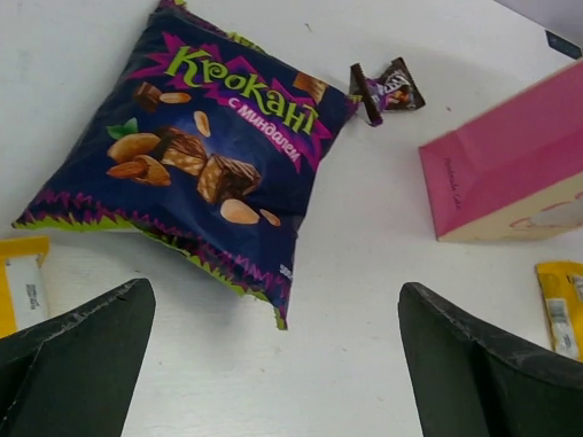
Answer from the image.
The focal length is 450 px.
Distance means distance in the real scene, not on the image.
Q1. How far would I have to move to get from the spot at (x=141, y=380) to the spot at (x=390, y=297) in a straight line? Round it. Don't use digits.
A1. nine inches

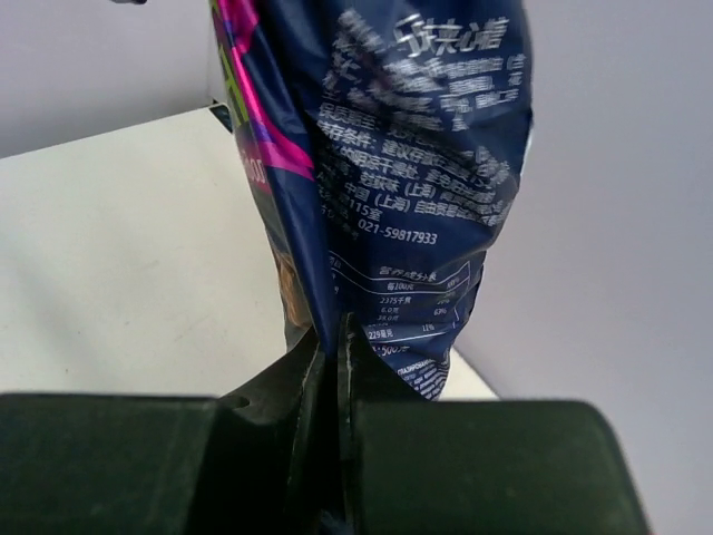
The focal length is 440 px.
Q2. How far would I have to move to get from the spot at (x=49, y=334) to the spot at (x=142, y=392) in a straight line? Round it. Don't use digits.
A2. five inches

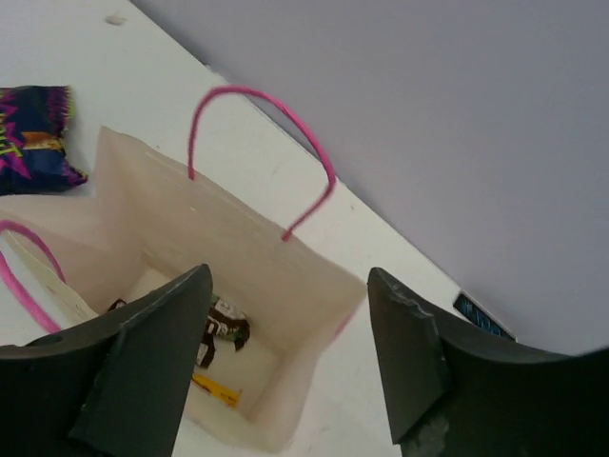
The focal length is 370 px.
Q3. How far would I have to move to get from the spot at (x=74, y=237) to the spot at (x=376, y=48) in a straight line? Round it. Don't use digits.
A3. fourteen inches

